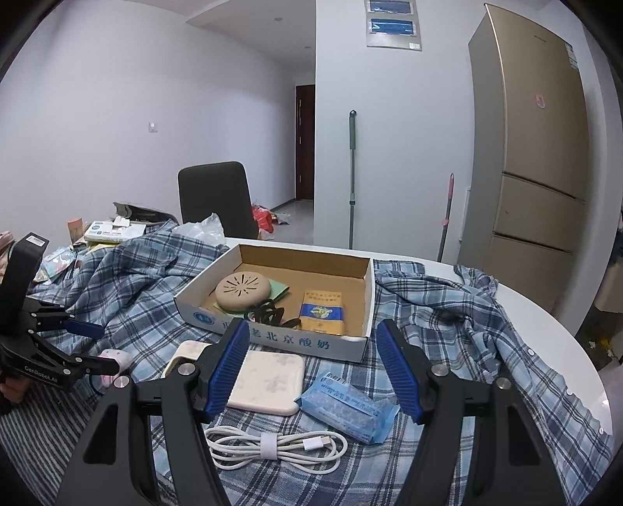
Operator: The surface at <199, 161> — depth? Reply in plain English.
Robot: Approximately 1.98 metres.
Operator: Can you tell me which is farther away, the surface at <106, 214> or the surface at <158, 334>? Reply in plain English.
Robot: It would be the surface at <106, 214>.
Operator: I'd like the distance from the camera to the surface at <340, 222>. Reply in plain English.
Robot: It's about 1.48 metres away.
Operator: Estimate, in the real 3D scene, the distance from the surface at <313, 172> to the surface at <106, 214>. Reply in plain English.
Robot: About 3.40 metres.
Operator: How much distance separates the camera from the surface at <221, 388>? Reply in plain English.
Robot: That's 0.07 metres.
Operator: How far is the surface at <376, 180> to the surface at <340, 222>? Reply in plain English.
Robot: Just about 0.35 metres.
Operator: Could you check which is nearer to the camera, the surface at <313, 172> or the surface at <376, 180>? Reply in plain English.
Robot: The surface at <376, 180>, it seems.
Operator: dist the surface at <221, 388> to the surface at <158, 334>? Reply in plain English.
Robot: Around 0.26 metres.
